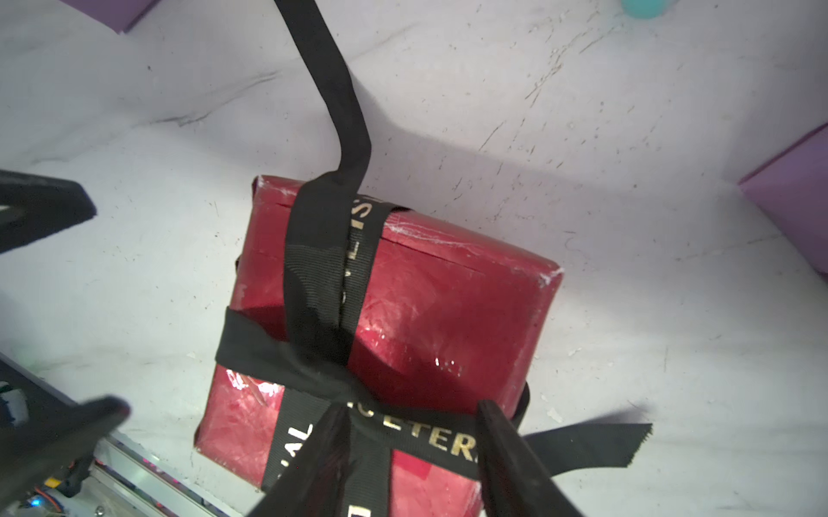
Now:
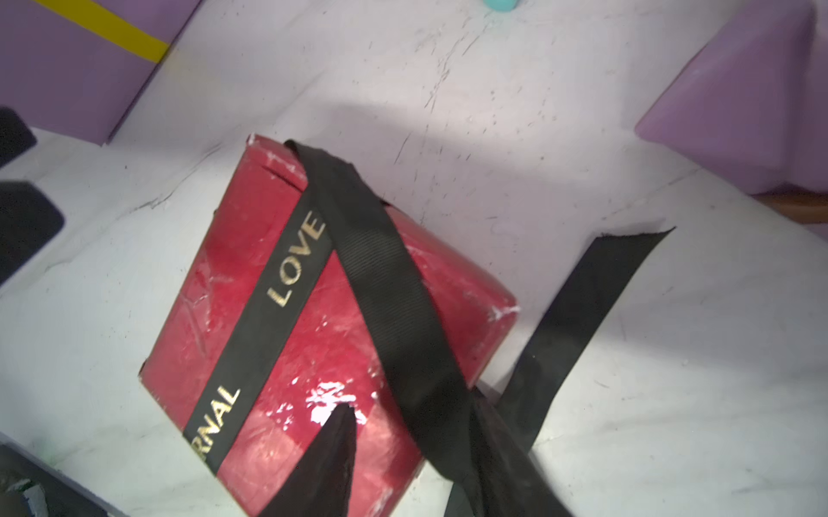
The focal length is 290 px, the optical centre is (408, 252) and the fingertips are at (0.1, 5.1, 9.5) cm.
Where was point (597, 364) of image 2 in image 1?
[633, 386]
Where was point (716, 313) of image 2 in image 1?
[751, 366]
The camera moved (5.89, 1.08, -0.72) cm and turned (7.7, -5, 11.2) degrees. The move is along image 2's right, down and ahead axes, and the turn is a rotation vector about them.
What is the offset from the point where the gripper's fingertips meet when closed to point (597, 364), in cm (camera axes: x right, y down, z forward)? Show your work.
Match in image 1: (633, 386)
Lens distortion: small
With the camera's turn undone = (633, 386) rotated by (-7.7, 5, -11.2) degrees = (725, 392)
Disparity in x = 725 − 597 = 128 px
Pixels from centre = 725 − 408 = 317 px
Depth = (focal length × move right − pixels from centre × move ahead) ÷ disparity = (290 × 5.89 − 317 × (-0.72)) ÷ 128 = (1708.1 − (-228.24)) ÷ 128 = 1936.34 ÷ 128 = 15.1 cm
Right of the camera ≈ 9.8 cm
Down from the camera ≈ 5.5 cm
Offset = (right, down, depth) − fingertips = (9.8, 5.5, 15.1) − (0.1, 5.1, 9.5) = (9.7, 0.4, 5.6) cm
Between the fingers? no
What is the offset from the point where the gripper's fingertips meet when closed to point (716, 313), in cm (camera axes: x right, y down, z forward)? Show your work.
Match in image 1: (751, 366)
Lens distortion: small
With the camera's turn undone = (751, 366) rotated by (-7.7, 5, -11.2) degrees = (864, 345)
Disparity in x = 864 − 716 = 148 px
Pixels from centre = 864 − 408 = 456 px
Depth = (focal length × move right − pixels from centre × move ahead) ÷ disparity = (290 × 5.89 − 456 × (-0.72)) ÷ 148 = (1708.1 − (-328.32)) ÷ 148 = 2036.42 ÷ 148 = 13.8 cm
Right of the camera ≈ 14.7 cm
Down from the camera ≈ 2.7 cm
Offset = (right, down, depth) − fingertips = (14.7, 2.7, 13.8) − (0.1, 5.1, 9.5) = (14.6, -2.4, 4.3) cm
Between the fingers? no
